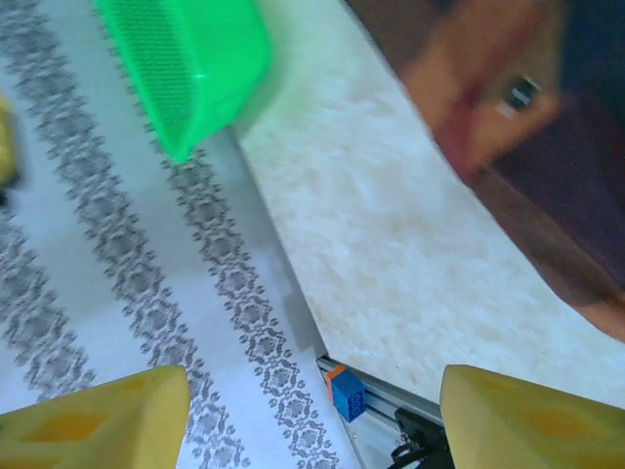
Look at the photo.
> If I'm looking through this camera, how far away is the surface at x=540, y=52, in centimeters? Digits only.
15.1
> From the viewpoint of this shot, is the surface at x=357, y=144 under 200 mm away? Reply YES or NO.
NO
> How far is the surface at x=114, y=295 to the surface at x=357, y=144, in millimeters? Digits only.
417
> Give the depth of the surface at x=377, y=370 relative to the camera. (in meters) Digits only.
0.483
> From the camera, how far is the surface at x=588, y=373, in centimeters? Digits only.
23.5
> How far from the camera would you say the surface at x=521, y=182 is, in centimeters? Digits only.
18.2
